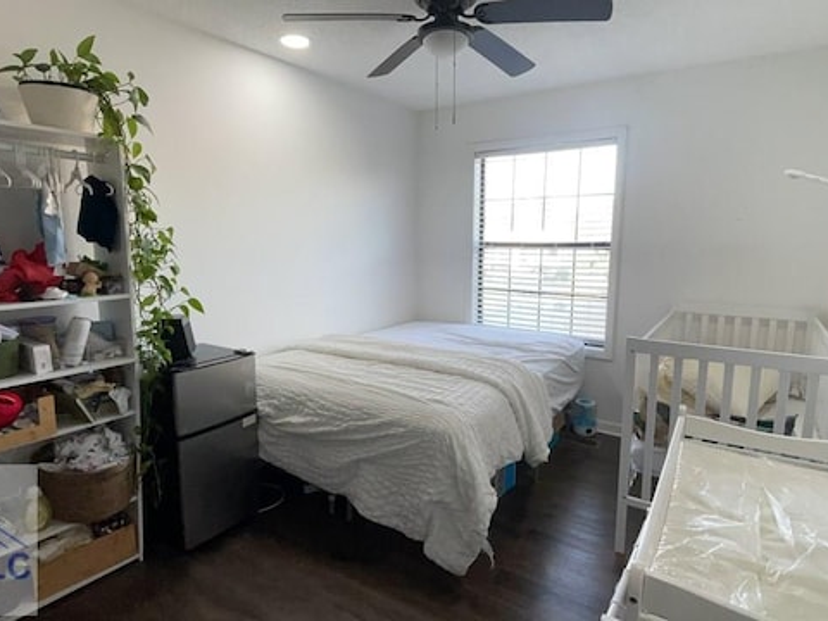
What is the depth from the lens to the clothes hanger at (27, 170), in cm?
195.7
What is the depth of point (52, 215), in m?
1.924
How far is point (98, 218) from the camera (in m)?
2.012
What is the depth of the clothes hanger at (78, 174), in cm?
214.1
